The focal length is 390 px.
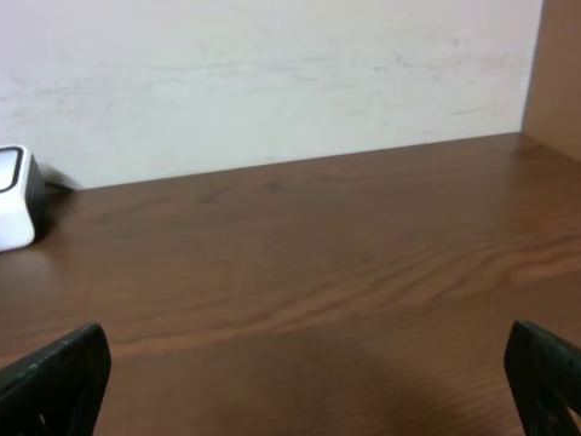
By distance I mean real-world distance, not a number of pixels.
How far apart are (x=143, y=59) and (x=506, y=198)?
475 mm

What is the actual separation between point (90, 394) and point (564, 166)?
0.592 m

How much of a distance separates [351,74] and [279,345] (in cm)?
39.5

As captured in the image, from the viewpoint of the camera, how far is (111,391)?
27.5 centimetres

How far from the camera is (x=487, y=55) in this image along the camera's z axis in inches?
21.76

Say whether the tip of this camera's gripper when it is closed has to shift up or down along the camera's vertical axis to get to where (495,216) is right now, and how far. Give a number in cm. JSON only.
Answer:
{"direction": "up", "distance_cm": 3.6}

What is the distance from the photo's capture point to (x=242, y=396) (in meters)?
0.260

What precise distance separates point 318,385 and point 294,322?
0.199 feet

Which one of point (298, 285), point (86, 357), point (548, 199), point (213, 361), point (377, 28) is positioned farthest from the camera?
point (377, 28)

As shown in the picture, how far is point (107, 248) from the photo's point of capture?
1.418 feet

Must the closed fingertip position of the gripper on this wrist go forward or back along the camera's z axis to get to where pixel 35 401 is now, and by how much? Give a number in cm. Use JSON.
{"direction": "back", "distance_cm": 2.8}

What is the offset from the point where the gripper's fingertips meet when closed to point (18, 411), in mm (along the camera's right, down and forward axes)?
(-46, -4, -31)

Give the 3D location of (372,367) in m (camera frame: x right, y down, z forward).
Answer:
(0.057, 0.103, 0.269)

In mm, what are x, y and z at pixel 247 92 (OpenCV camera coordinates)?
(-58, -170, 534)

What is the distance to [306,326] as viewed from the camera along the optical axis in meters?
0.307

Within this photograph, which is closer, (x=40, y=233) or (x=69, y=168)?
(x=40, y=233)

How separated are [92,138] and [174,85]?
0.447 ft

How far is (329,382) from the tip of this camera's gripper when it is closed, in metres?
0.185

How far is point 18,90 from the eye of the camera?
19.69 inches

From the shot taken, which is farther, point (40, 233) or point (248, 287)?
point (40, 233)

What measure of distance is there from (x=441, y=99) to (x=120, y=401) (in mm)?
547

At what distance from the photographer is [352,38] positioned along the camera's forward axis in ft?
1.698

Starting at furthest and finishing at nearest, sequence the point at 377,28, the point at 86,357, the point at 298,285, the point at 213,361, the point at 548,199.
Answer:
1. the point at 377,28
2. the point at 548,199
3. the point at 298,285
4. the point at 213,361
5. the point at 86,357

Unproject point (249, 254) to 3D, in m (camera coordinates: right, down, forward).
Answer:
(-0.040, 0.037, 0.398)

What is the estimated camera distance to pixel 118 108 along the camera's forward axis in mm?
524

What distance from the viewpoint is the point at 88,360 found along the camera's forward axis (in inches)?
3.30

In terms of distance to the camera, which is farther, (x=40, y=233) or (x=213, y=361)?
(x=40, y=233)
